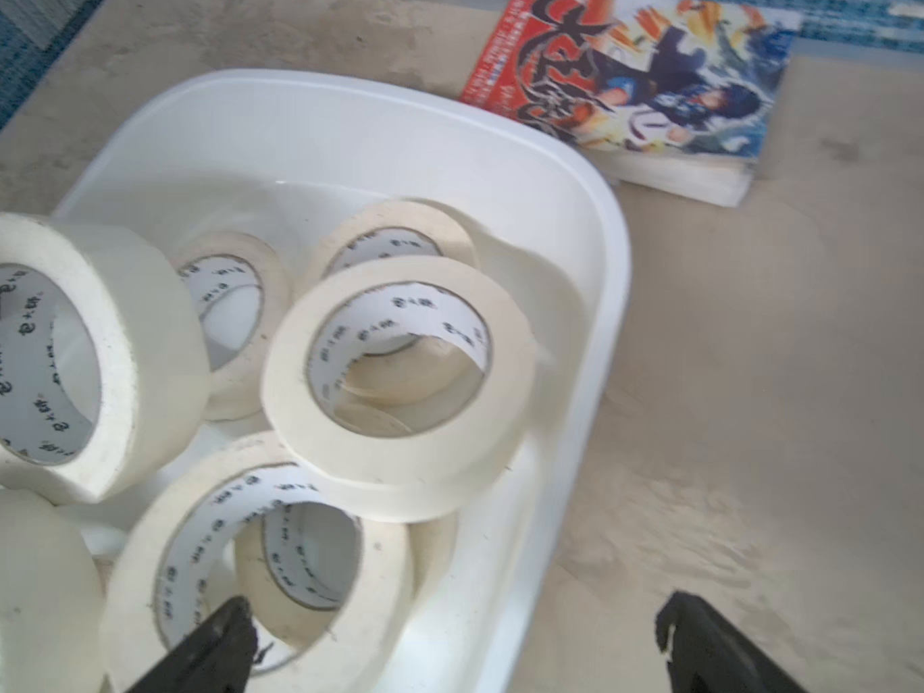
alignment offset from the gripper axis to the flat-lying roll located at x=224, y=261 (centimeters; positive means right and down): -17.2, -0.5
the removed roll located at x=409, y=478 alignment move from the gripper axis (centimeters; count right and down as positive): -2.1, 2.5
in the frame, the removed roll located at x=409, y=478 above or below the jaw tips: above
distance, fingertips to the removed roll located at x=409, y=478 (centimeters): 8.1
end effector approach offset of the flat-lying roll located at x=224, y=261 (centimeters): 25.7
